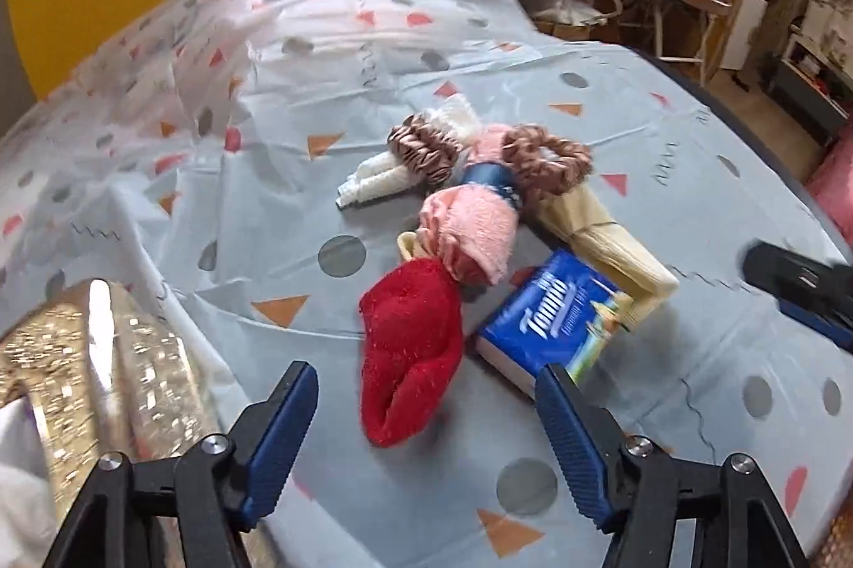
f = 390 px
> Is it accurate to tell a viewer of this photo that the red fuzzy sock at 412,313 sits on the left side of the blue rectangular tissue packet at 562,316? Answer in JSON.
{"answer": "yes"}
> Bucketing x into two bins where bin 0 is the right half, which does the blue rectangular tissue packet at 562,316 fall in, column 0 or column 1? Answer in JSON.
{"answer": "column 0"}
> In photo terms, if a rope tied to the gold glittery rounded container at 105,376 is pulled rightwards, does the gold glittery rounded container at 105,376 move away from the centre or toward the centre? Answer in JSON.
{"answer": "toward the centre"}
